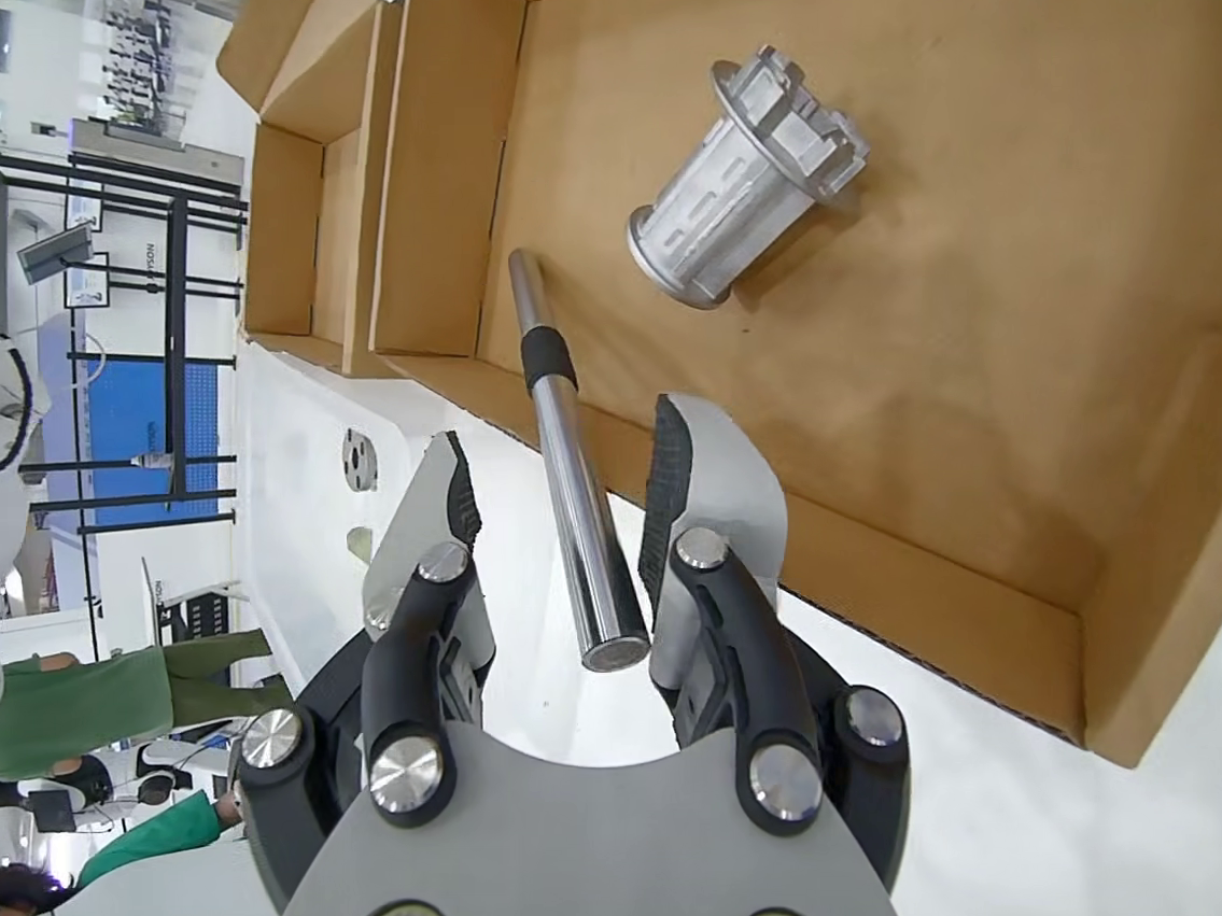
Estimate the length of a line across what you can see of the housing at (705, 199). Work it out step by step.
Physical size ≈ 6.9 cm
Edge pixels: (638, 265), (814, 96)
Apparent size = √((814 − 638)² + (265 − 96)²) = 244 px
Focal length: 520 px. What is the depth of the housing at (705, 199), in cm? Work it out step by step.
Distance from the camera = focal length × physical size ÷ apparent size = 520 × 6.9 ÷ 244 = 14.7 cm
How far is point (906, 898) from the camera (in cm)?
15.1
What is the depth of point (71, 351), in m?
2.948
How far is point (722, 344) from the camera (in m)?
0.199
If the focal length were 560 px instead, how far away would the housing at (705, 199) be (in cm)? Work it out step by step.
Distance from the camera = focal length × physical size ÷ apparent size = 560 × 6.9 ÷ 244 = 15.8 cm
